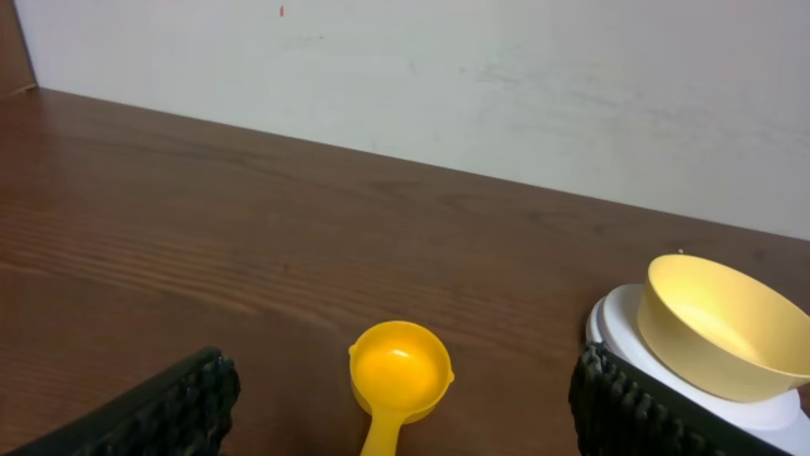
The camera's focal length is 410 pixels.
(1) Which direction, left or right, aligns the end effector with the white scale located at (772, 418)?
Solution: right
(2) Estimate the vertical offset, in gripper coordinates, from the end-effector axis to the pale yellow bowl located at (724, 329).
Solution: down: 14.5 cm
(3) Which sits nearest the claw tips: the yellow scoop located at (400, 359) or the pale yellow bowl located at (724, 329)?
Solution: yellow scoop
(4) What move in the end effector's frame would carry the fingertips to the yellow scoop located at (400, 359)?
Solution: left: 0.5 cm, down: 13.4 cm, forward: 14.5 cm
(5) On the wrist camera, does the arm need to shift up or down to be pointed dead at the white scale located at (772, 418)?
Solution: down
